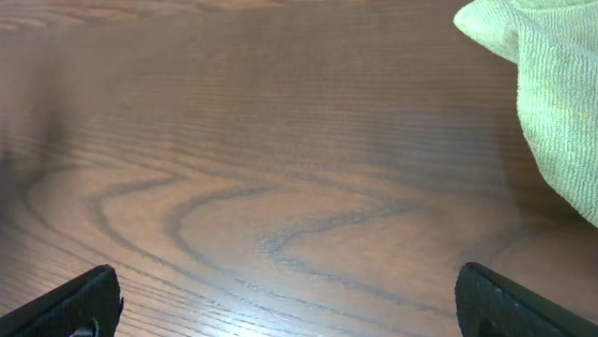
### How far does the camera sit from the surface at <242, 205>?
(A) 28.4 cm (B) 50.9 cm (C) 91.3 cm
(A) 28.4 cm

### I'm wondering how far the surface at <14, 266> is from the surface at <147, 184>.
(A) 17.3 cm (B) 36.0 cm (C) 4.0 cm (D) 8.3 cm
(A) 17.3 cm

### depth from camera for the surface at <117, 221>
(A) 18.1 cm (B) 31.6 cm
(B) 31.6 cm

### How much distance separates the camera from the surface at <14, 266>?
(A) 142.4 cm (B) 69.5 cm (C) 33.9 cm
(C) 33.9 cm

### Say the depth of the surface at <147, 184>.
(A) 15.1 cm (B) 46.1 cm (C) 31.8 cm (D) 21.9 cm
(C) 31.8 cm

### What's the camera's distance to the surface at <163, 243>?
(A) 59.3 cm (B) 41.9 cm (C) 29.6 cm
(C) 29.6 cm

